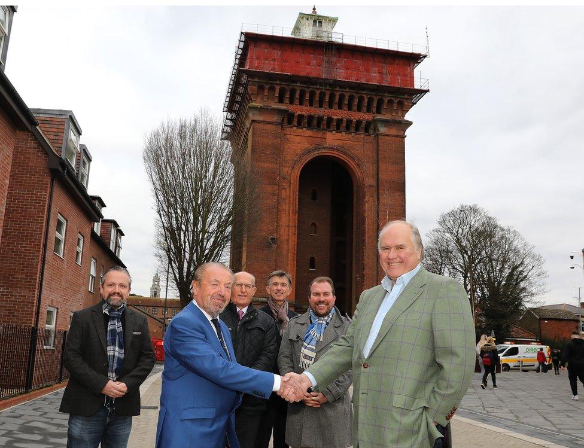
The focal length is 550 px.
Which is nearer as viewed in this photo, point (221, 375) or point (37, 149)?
point (221, 375)

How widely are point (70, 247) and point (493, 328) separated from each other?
3721 centimetres

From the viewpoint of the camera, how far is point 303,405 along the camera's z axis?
4945mm

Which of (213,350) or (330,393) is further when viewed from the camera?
(330,393)

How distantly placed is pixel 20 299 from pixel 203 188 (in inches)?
463

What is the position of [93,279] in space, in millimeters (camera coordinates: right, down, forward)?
(-9889, 2744, 27203)

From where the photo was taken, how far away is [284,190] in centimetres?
3228

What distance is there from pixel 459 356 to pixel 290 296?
29145 mm

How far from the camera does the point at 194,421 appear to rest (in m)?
3.44

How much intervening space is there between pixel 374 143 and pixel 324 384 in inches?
1229

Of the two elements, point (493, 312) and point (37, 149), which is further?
point (493, 312)

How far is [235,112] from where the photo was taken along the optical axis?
37500mm

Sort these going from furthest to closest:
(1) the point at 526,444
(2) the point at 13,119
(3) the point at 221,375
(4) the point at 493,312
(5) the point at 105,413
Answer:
(4) the point at 493,312, (2) the point at 13,119, (1) the point at 526,444, (5) the point at 105,413, (3) the point at 221,375

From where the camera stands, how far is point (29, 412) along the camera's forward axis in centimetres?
974

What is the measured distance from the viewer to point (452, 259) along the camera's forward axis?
154ft

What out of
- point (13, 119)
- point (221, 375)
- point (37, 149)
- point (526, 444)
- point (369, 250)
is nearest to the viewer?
point (221, 375)

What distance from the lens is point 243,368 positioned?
3.58 m

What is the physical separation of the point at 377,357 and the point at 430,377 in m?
0.32

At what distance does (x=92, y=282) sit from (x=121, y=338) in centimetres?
2393

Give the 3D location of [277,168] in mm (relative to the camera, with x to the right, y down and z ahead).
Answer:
(-824, -3227, 31984)

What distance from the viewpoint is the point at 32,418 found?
9008 millimetres

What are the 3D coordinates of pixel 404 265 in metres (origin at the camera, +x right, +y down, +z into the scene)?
(0.72, 0.27, 3.51)

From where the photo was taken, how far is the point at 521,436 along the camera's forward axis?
27.6 ft
